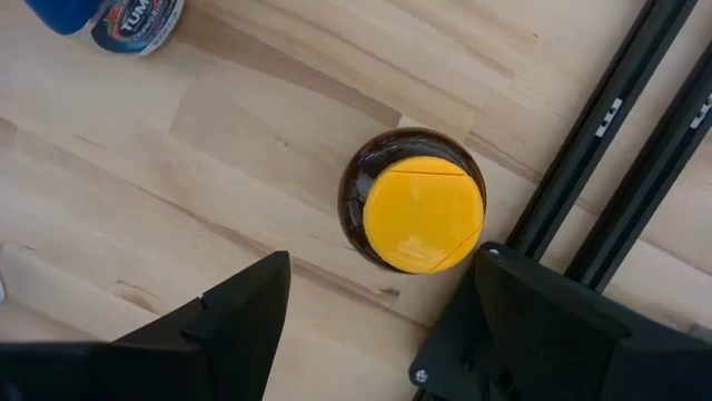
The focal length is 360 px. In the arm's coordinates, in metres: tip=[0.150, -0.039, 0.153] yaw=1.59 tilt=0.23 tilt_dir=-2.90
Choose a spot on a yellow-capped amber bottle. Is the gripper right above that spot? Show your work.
Yellow-capped amber bottle: at (414, 206)
Going straight down, the gripper lands at: (384, 236)
Offset right in the image ≈ 0.012 m
Offset up in the image ≈ 0.012 m
Image right, in the arm's axes = (cos(yaw), sin(yaw)) = (cos(1.59), sin(1.59)) = (-0.019, 1.000)
Image up, in the arm's axes = (-sin(yaw), cos(yaw)) = (-1.000, -0.019)
Move = offset right * image right + offset up * image up = 0.012 * (-0.019, 1.000) + 0.012 * (-1.000, -0.019) = (-0.012, 0.012) m
New position = tip + move = (0.150, -0.039) + (-0.012, 0.012) = (0.138, -0.027) m
Length of the move = sqrt((-0.012)^2 + 0.012^2) = 0.017 m
Lined up (within 0.02 m)? 0.017 < 0.02, so yes
